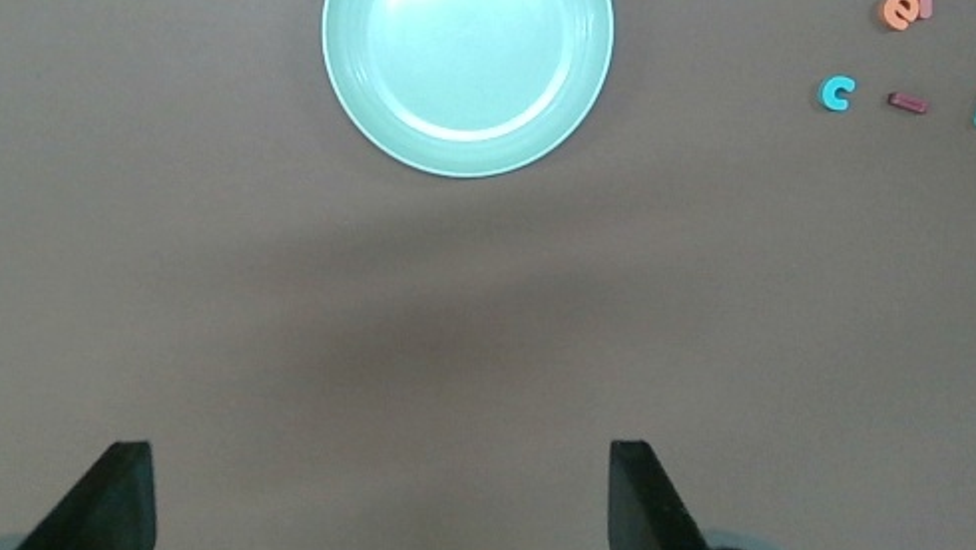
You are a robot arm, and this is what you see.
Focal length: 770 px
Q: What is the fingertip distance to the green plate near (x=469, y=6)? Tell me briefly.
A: The distance from the fingertips to the green plate near (x=469, y=6) is 412 millimeters.
